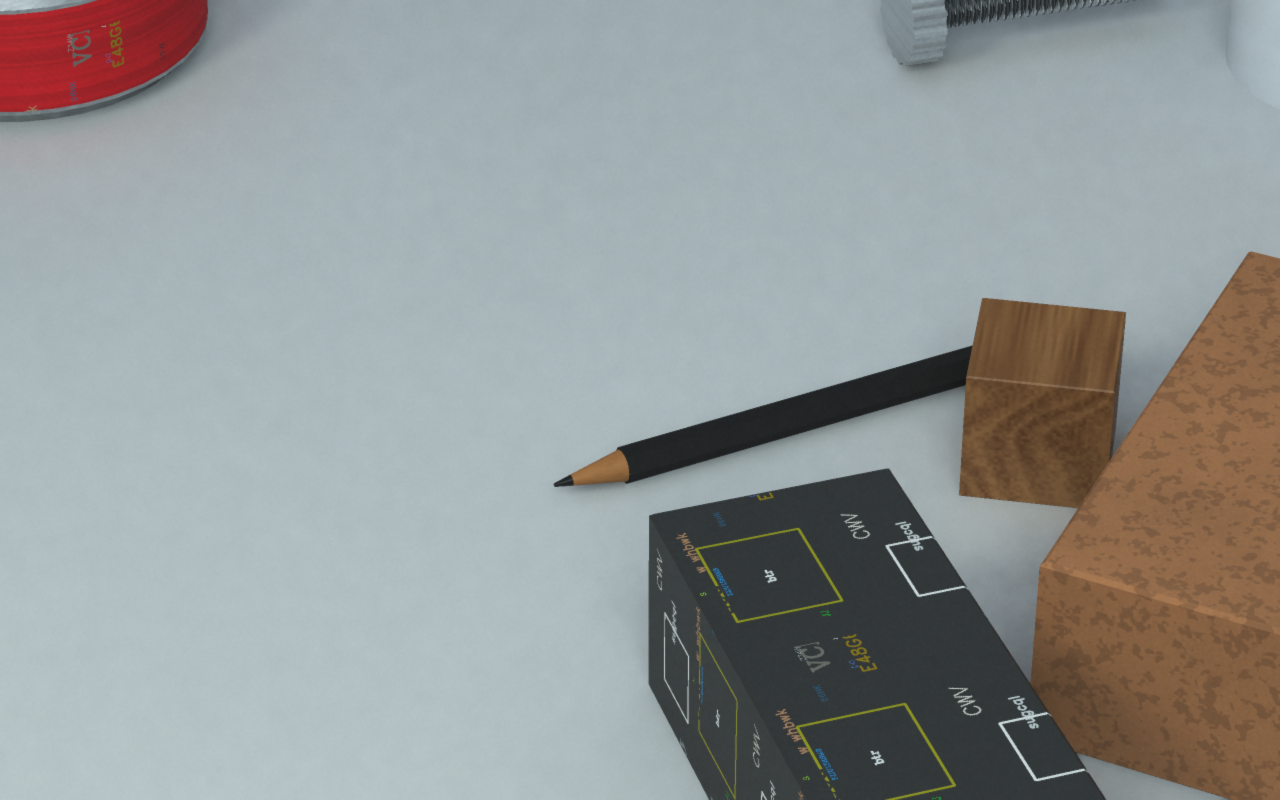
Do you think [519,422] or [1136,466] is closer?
[1136,466]

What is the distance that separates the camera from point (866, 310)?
0.786 meters

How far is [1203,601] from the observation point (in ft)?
2.094

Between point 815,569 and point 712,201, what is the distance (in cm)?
19.1

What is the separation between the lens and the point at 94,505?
729 mm

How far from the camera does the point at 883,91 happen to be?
862 millimetres

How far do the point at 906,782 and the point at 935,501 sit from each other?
13.8cm

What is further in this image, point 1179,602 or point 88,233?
point 88,233

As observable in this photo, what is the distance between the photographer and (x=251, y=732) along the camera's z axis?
67.2 centimetres

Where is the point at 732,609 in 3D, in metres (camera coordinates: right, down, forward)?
(0.016, 0.036, 0.637)

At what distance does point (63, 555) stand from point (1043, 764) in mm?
211

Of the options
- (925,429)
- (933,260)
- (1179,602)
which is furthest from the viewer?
(933,260)

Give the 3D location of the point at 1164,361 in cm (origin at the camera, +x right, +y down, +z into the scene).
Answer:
(10.9, -0.8, 77.0)

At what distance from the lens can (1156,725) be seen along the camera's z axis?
2.147ft

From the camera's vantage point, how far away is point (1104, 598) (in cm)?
64.5

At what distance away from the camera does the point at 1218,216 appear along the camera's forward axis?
32.16 inches

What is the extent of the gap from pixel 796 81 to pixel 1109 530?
23.7 centimetres

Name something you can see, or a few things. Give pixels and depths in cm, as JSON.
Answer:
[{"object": "pencil", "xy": [776, 420], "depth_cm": 74.2}]
